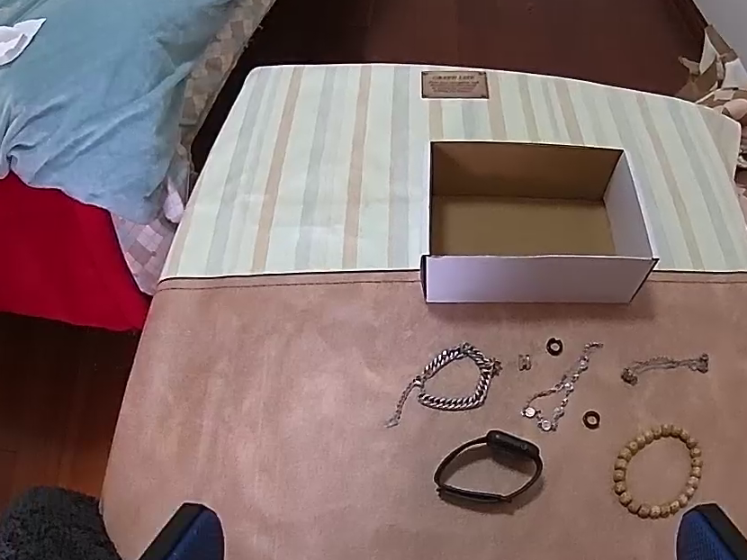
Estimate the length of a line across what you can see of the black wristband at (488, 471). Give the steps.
Physical size ≈ 7.8 cm
Endpoints: (440, 495), (539, 448)
Size in pixels = √((539 − 440)² + (495 − 448)²) = 110 px
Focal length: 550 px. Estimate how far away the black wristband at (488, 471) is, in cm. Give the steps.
Distance = focal length × physical size / size in pixels = 550 × 7.8 / 110 = 39.0 cm
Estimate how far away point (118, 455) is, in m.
0.39
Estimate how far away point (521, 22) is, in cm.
136.4
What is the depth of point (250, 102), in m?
0.56
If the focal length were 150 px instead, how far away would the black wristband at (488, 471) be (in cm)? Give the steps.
Distance = focal length × physical size / size in pixels = 150 × 7.8 / 110 = 10.6 cm
